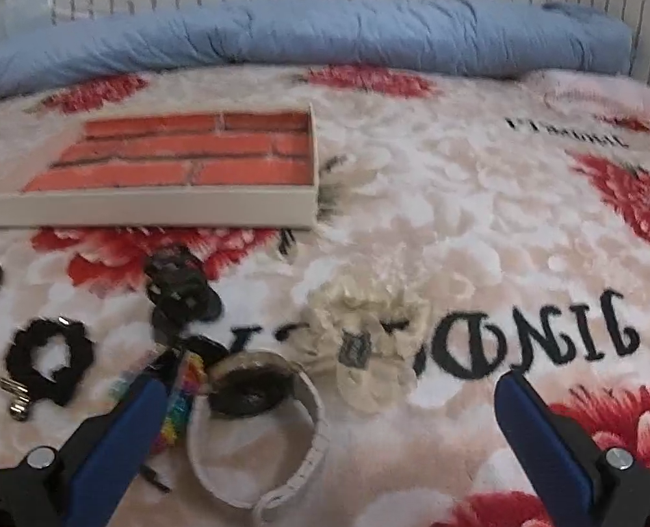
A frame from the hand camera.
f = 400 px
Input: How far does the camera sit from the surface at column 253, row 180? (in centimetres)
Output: 37.6 cm.
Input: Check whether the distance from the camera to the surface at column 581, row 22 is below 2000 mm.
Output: Yes.
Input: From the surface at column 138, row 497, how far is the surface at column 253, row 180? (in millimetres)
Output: 300 mm.
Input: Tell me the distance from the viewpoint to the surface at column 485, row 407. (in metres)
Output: 0.186 m.
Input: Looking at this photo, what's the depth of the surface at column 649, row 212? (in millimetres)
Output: 369 mm.
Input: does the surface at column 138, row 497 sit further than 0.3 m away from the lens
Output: No.
